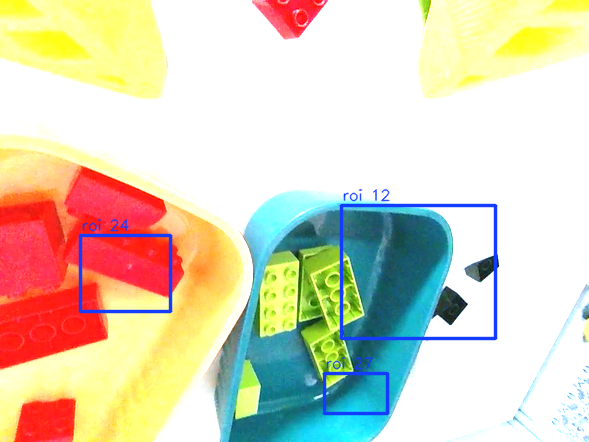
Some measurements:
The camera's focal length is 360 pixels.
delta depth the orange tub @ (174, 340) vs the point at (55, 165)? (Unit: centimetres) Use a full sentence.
In this image, the orange tub @ (174, 340) is behind the point at (55, 165) by roughly 4.8 cm.

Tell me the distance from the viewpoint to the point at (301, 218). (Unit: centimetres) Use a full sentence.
The scene depth at the point at (301, 218) is 21.0 cm.

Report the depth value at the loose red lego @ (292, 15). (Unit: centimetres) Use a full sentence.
The loose red lego @ (292, 15) is at a depth of 20.8 cm.

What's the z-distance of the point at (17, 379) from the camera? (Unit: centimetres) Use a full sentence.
Seen from the camera, the point at (17, 379) lies at a depth of 23.6 cm.

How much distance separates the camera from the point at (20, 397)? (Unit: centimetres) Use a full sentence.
The camera sees the point at (20, 397) at a depth of 24.1 cm.

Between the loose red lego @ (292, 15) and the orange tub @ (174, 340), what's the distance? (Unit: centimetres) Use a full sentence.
From the loose red lego @ (292, 15) to the orange tub @ (174, 340) it is 22.1 cm.

